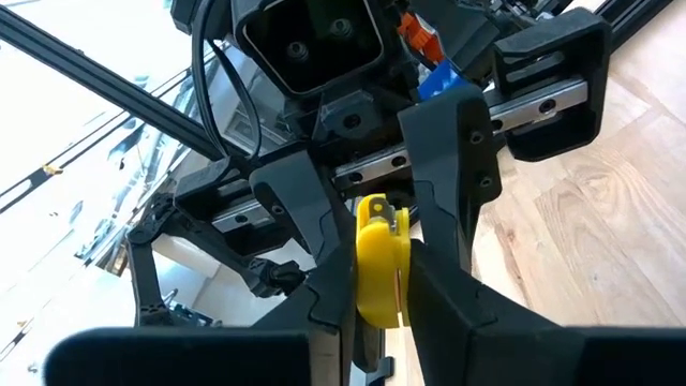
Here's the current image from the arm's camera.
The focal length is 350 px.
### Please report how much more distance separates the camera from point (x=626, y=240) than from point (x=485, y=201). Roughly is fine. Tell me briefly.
By about 14 cm.

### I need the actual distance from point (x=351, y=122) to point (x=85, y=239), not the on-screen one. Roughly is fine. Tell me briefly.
Close to 436 cm.

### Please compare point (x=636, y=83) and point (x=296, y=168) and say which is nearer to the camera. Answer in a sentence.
Point (x=296, y=168) is nearer the lens.

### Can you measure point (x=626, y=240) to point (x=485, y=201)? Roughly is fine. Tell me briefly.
Just about 23 cm.

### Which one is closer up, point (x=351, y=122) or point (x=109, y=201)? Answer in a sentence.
The closer one is point (x=351, y=122).

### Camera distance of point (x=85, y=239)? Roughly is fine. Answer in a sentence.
It's roughly 354 cm from the lens.

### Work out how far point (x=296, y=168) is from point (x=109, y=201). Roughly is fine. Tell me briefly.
Just about 441 cm.

